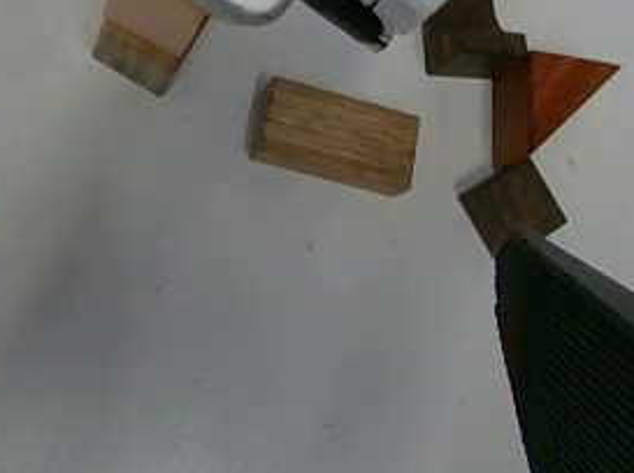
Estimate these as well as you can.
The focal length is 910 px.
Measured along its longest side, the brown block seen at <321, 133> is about 61 mm.
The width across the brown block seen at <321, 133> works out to 31 mm.
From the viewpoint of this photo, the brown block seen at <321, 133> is 333 mm away.
